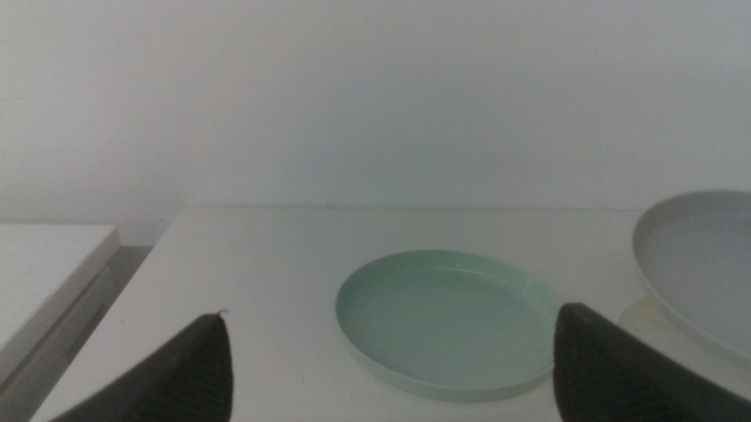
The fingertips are 18.8 cm off the tabletop.
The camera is 26.6 cm above the tabletop.
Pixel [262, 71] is 16.1 cm above the tabletop.
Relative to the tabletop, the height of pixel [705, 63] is 17.7 cm.
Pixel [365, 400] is 0.0 cm above the tabletop.
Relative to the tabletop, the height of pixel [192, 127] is 9.8 cm.
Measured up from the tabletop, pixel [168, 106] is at 12.1 cm.
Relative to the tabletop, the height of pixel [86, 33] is 19.8 cm.
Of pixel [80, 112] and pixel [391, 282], pixel [391, 282] is lower.
